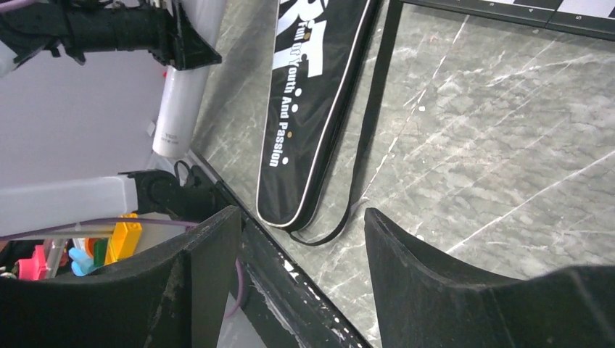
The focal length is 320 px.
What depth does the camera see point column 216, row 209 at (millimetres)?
548 mm

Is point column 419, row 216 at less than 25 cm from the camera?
No

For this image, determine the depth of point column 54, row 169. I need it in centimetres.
64.8 cm

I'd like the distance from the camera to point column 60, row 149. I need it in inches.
25.1 in

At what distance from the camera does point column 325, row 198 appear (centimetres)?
42.1 cm

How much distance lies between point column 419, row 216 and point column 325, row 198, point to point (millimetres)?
128 mm

